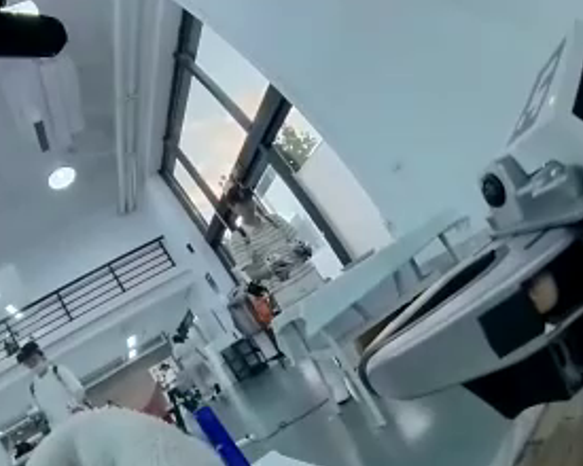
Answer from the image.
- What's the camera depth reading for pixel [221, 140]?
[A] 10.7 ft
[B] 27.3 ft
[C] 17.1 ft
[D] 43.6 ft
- C
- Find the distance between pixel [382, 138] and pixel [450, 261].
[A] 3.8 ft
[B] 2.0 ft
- A
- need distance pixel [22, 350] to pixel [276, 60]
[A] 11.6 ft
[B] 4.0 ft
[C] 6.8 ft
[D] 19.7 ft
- A
